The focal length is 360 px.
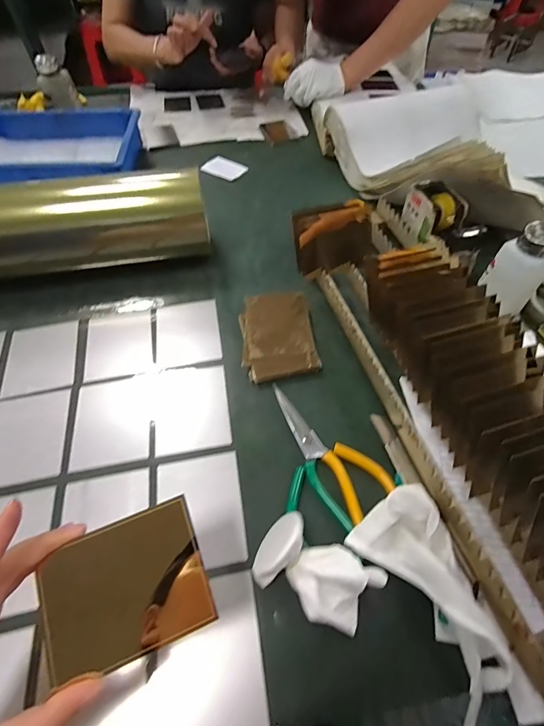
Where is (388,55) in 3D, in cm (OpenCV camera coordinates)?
(24.3, -64.2, 71.6)

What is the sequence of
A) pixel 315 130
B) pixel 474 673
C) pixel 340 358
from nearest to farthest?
pixel 474 673
pixel 340 358
pixel 315 130

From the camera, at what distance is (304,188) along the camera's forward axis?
65.0 cm

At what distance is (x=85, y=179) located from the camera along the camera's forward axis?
0.47 m

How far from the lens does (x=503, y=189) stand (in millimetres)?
463

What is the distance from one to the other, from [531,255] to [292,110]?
0.66m

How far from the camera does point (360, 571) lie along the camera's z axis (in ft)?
0.98

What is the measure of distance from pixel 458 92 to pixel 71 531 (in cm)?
89.1

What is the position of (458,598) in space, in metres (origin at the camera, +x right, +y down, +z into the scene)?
(0.147, 0.184, 0.290)

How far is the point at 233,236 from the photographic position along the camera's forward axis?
563mm

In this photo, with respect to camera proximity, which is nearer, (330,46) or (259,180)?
(259,180)

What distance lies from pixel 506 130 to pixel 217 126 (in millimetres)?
625

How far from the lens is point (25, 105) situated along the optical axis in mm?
751

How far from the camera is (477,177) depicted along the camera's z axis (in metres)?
0.45

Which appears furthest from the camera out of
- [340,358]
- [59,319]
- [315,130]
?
[315,130]

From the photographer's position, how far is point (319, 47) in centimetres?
101.5

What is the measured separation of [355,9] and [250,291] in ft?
2.89

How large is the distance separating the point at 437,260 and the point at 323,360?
6.98 inches

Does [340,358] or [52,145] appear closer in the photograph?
[340,358]

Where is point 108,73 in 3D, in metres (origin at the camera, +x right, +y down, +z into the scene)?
(-0.947, -1.678, 2.046)

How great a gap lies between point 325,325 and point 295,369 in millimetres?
82

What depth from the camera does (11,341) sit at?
0.47m

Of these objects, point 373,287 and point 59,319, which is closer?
point 373,287
